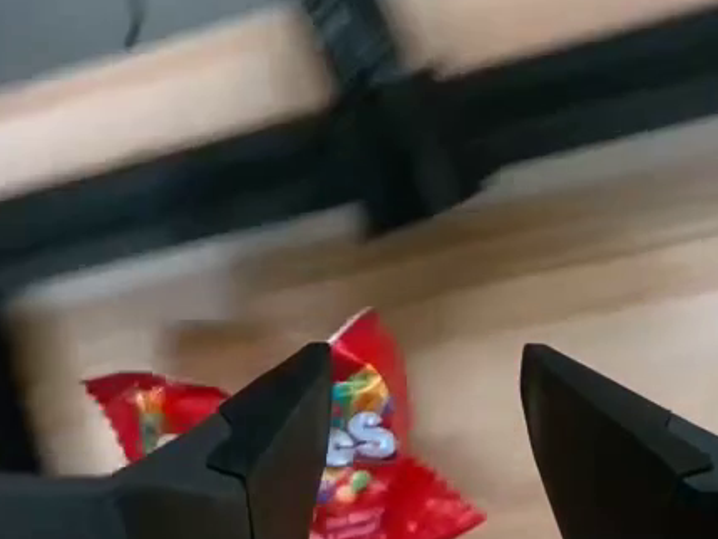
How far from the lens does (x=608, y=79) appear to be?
10.1cm

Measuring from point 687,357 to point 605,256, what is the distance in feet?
0.095

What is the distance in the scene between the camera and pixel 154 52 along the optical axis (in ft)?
0.365

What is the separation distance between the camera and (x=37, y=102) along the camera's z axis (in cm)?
11.6

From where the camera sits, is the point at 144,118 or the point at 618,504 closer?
the point at 618,504

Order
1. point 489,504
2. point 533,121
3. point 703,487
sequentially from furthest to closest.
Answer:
1. point 489,504
2. point 533,121
3. point 703,487

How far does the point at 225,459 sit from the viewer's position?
0.063 m

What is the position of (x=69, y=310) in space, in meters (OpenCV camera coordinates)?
(-0.068, 0.010, 0.130)

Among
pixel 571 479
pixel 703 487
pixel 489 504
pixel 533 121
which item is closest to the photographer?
pixel 703 487

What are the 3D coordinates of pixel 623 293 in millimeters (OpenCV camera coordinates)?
(57, 5, 114)

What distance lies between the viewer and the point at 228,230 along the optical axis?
11.6cm

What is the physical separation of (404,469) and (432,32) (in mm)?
91

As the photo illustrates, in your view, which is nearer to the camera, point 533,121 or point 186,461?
point 186,461

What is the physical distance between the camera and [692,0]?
0.102 m

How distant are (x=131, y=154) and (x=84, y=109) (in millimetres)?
13

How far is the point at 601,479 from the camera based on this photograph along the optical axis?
7.3 cm

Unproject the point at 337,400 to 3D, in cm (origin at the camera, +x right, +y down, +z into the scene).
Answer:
(-0.4, 2.7, 11.3)

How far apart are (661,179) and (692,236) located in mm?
14

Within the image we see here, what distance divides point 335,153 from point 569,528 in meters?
0.076

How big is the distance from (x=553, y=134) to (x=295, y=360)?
0.065 m

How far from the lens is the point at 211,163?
0.351 feet

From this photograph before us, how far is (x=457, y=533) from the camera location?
12.0 centimetres
